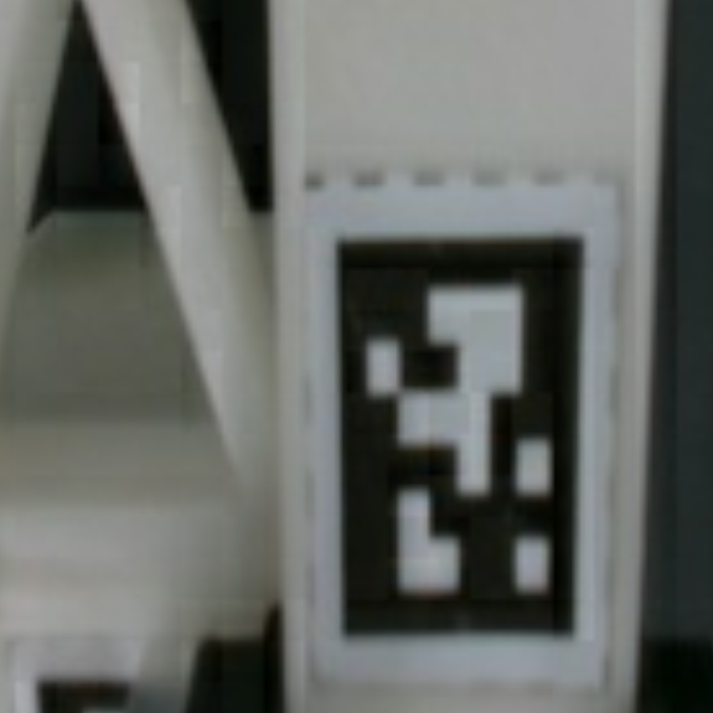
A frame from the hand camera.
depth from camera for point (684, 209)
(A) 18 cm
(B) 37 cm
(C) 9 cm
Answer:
(A)
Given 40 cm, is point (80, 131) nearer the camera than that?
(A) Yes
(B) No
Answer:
(A)
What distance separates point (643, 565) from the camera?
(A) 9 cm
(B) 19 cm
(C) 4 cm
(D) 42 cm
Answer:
(B)
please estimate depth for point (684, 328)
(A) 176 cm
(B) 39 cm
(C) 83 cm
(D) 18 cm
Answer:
(D)
